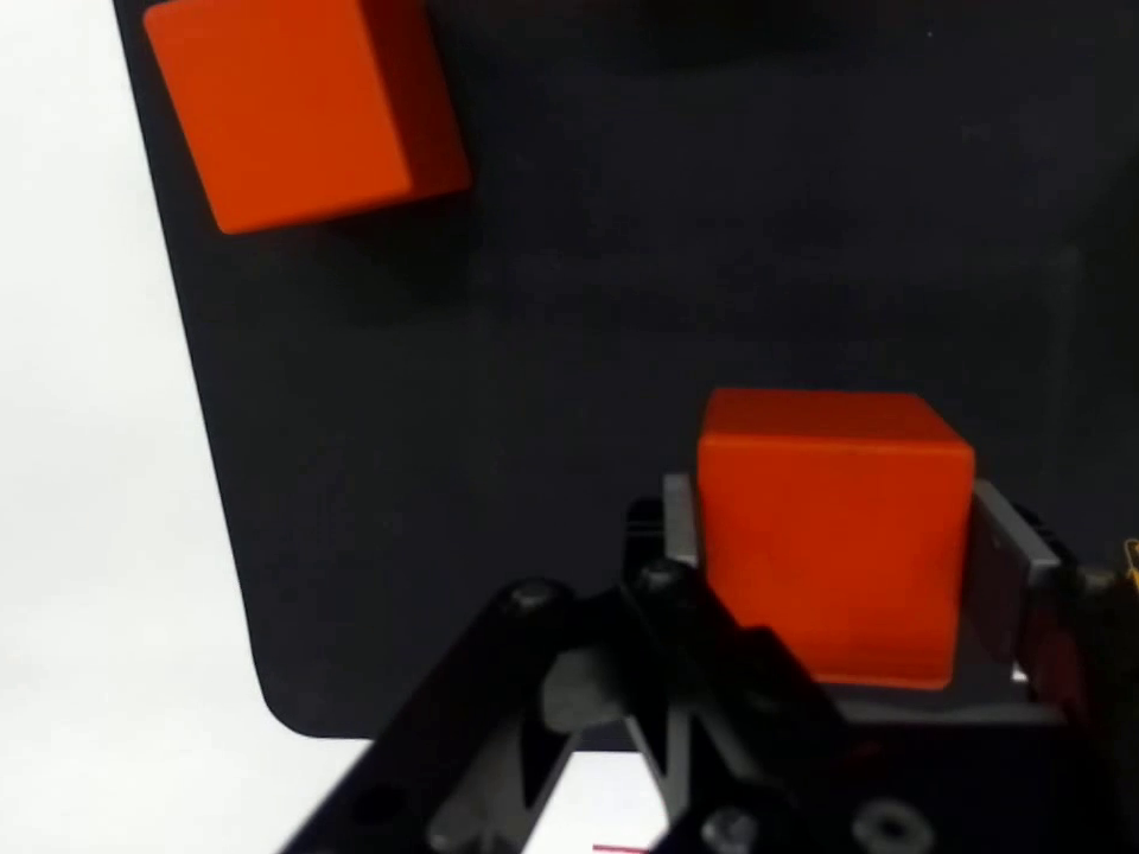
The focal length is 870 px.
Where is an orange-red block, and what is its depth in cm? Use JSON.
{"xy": [305, 84], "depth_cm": 19.1}
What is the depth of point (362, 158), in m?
0.197
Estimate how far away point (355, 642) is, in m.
0.312
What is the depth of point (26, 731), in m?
0.338
